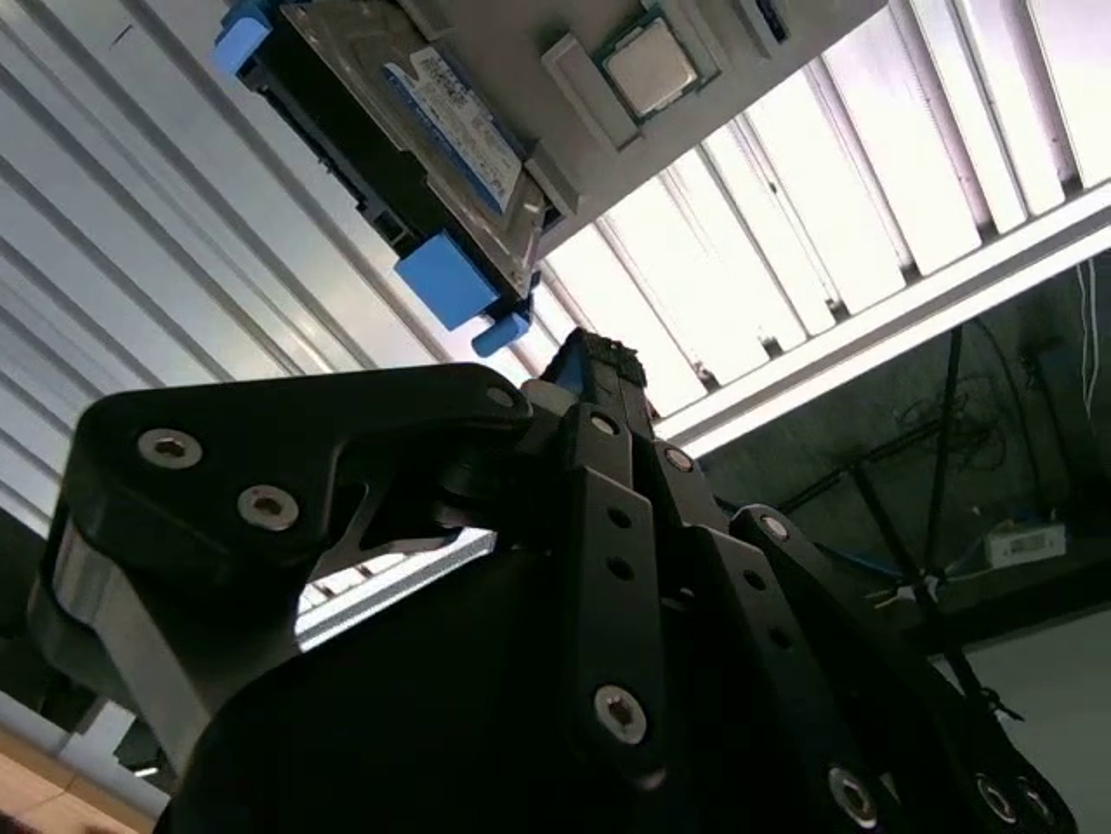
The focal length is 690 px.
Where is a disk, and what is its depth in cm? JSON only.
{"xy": [443, 105], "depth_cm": 24.6}
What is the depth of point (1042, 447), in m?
1.362
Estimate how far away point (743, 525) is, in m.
0.118
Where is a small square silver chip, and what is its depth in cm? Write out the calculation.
Pixel: (646, 66)
Edge pixels: (628, 35), (672, 102)
Size in pixels = √((672 - 628)² + (102 - 35)²) = 80 px
True size ≈ 3.4 cm
Depth = focal length × true size / size in pixels = 690 × 3.4 / 80 = 29.3 cm
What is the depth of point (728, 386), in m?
0.403
